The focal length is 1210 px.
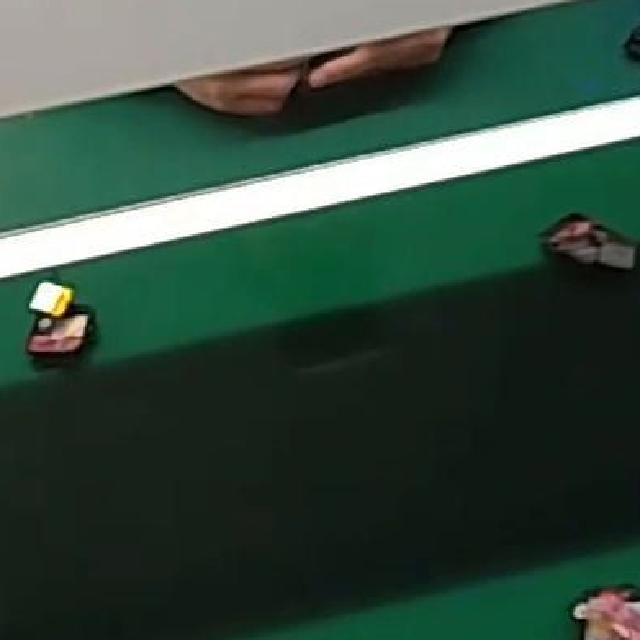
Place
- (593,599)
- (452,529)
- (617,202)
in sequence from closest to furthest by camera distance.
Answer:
(593,599) → (617,202) → (452,529)

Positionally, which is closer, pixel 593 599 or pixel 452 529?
pixel 593 599

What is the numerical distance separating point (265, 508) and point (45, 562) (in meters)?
0.176

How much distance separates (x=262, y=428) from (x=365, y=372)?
94mm

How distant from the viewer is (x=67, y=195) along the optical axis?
0.860 m

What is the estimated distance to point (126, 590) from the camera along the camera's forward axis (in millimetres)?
946

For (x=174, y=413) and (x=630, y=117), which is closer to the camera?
(x=630, y=117)

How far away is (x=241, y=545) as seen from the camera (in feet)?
3.071

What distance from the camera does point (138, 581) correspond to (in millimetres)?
945

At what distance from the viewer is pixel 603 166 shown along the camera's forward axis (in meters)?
0.814

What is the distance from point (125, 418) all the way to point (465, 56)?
0.373m

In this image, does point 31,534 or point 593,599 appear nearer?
point 593,599

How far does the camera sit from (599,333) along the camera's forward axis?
2.595 feet

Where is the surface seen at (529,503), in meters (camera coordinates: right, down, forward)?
(0.146, 0.127, 0.852)

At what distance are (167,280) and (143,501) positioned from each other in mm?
204

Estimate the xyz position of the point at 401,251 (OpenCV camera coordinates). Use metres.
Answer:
(0.057, -0.048, 0.841)

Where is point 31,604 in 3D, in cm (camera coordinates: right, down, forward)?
(-22.3, 22.0, 94.5)

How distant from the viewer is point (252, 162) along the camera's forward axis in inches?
33.85

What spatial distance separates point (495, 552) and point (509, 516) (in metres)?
0.030

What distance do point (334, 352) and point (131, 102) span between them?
23.5 cm

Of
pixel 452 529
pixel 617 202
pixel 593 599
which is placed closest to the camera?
pixel 593 599

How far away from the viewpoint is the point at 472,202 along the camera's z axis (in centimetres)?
82.4

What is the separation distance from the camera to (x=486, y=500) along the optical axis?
0.870 m
